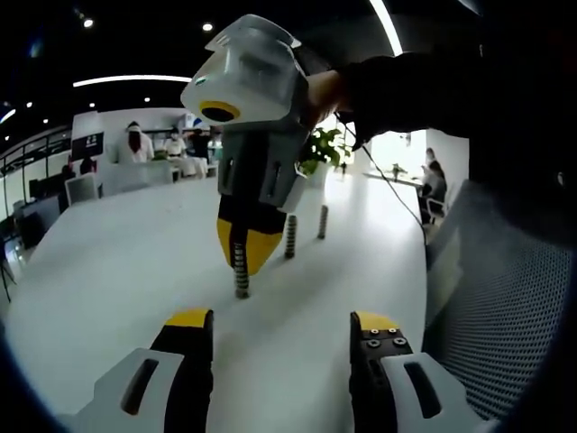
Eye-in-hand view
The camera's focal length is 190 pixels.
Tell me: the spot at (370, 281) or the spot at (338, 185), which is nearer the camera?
The spot at (370, 281)
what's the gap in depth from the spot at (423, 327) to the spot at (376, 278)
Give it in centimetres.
8.6 cm
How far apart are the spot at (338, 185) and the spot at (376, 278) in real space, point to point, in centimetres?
89.0 cm
